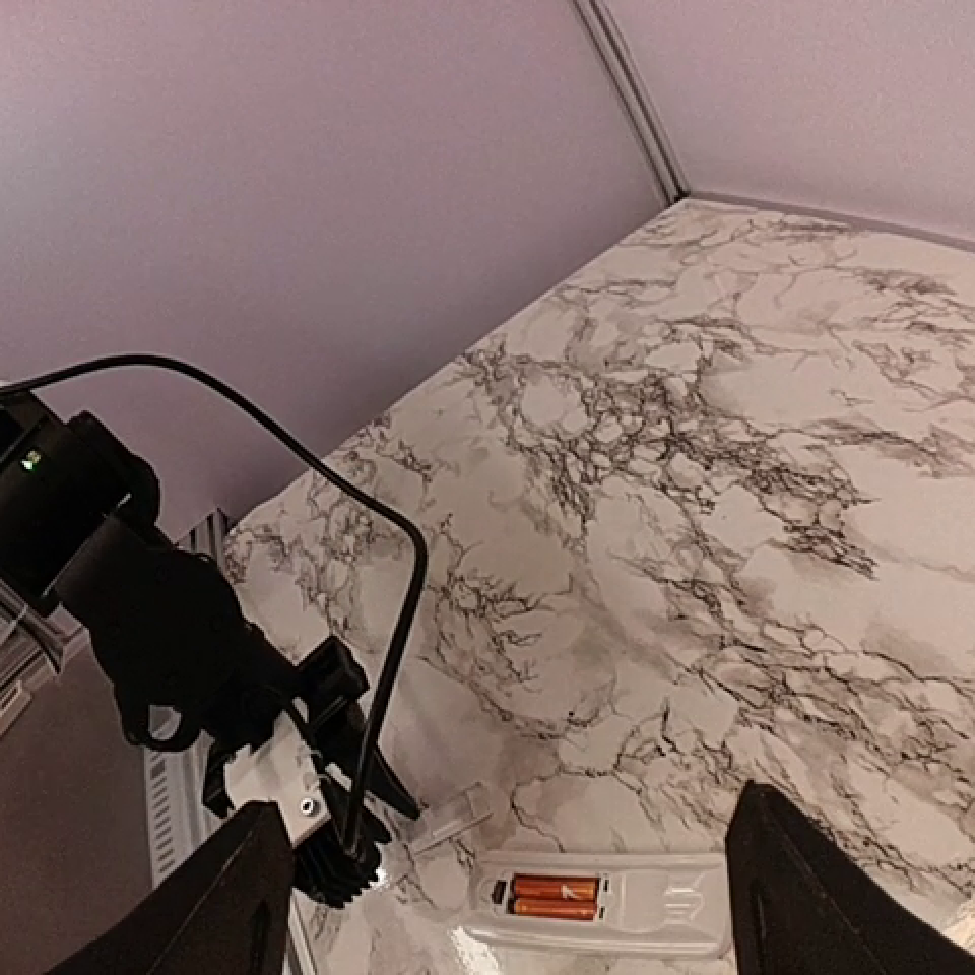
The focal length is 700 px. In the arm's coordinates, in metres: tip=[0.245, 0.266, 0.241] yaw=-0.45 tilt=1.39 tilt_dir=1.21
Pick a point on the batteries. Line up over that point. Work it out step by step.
Batteries: pixel (555, 890)
Where the gripper would land: below the image
Offset right in the image ≈ -0.079 m
Offset up in the image ≈ 0.067 m
Image right, in the arm's axes = (cos(yaw), sin(yaw)) = (cos(-0.45), sin(-0.45)) = (0.900, -0.435)
Image up, in the arm's axes = (-sin(yaw), cos(yaw)) = (0.435, 0.900)
Move = offset right × image right + offset up × image up = -0.079 × (0.900, -0.435) + 0.067 × (0.435, 0.900) = (-0.042, 0.095) m
Goal = tip + move = (0.245, 0.266) + (-0.042, 0.095) = (0.203, 0.361) m
Distance to move = √((-0.042)² + 0.095²) = 0.104 m
Already lined up (within 0.02 m)? 0.104 ≥ 0.02, so no
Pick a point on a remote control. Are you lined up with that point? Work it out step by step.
Remote control: pixel (655, 904)
Where the gripper would land: below the image
Offset right in the image ≈ -0.036 m
Offset up in the image ≈ 0.055 m
Image right, in the arm's axes = (cos(yaw), sin(yaw)) = (cos(-0.45), sin(-0.45)) = (0.900, -0.435)
Image up, in the arm's axes = (-sin(yaw), cos(yaw)) = (0.435, 0.900)
Move = offset right × image right + offset up × image up = -0.036 × (0.900, -0.435) + 0.055 × (0.435, 0.900) = (-0.008, 0.065) m
Goal = tip + move = (0.245, 0.266) + (-0.008, 0.065) = (0.237, 0.331) m
Distance to move = √((-0.008)² + 0.065²) = 0.065 m
Lined up (within 0.02 m)? 0.065 ≥ 0.02, so no
